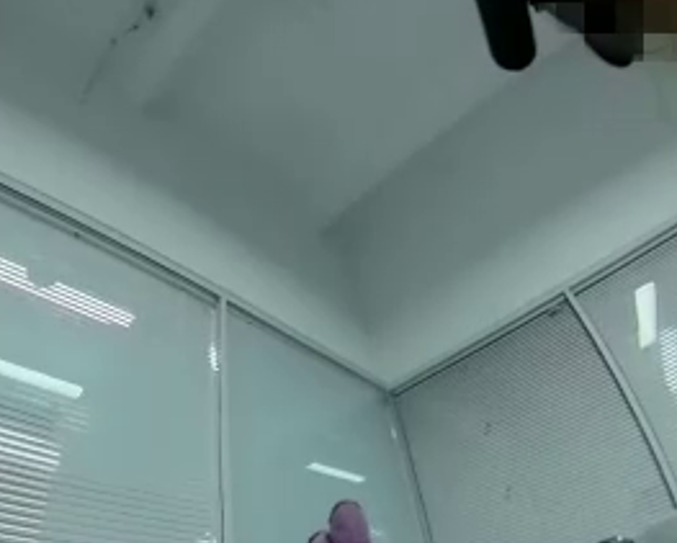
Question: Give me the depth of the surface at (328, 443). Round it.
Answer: As far as I can tell, the surface at (328, 443) is 5 feet from the camera.

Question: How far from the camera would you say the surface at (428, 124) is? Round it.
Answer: The camera sees the surface at (428, 124) at a depth of 10 feet.

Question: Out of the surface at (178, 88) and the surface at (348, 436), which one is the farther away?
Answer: When the surface at (178, 88) and the surface at (348, 436) are compared by camera distance, the farther is the surface at (178, 88).

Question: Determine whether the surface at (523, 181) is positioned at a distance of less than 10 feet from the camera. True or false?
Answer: True

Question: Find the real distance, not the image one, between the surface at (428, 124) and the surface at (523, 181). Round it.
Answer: From the surface at (428, 124) to the surface at (523, 181) it is 3 feet.

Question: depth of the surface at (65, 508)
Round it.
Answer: The range from the camera to the surface at (65, 508) is 2 feet.

